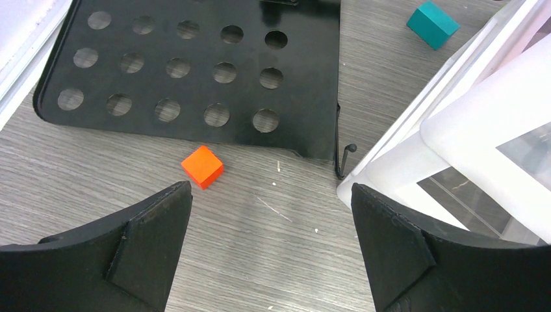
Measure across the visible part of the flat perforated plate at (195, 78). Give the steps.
Actual span ≈ 28.6 cm
Edges: (36, 88), (338, 88)
Span in the image = 338 - 36 = 302 px
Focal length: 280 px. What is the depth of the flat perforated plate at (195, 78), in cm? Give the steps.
Depth = focal length · actual span / span in the image = 280 · 28.6 / 302 = 26.5 cm
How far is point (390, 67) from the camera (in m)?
0.318
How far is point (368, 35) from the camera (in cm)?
33.0
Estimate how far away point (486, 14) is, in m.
0.366
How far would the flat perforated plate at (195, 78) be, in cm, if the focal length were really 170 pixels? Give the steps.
Depth = focal length · actual span / span in the image = 170 · 28.6 / 302 = 16.1 cm
